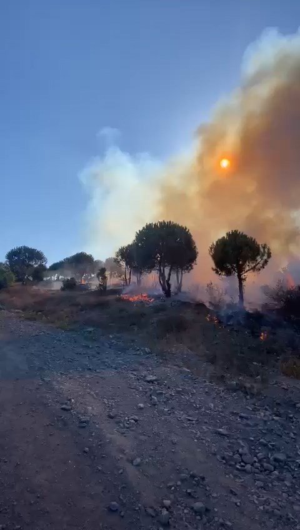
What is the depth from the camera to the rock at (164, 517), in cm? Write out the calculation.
Edges: (164, 508), (164, 526)
Actual span across the view ≈ 22.7 cm
Span in pixels = 526 - 508 = 18 px
Focal length ≈ 330 px
Depth = focal length · actual span / span in pixels = 330 · 22.7 / 18 = 416.2 cm
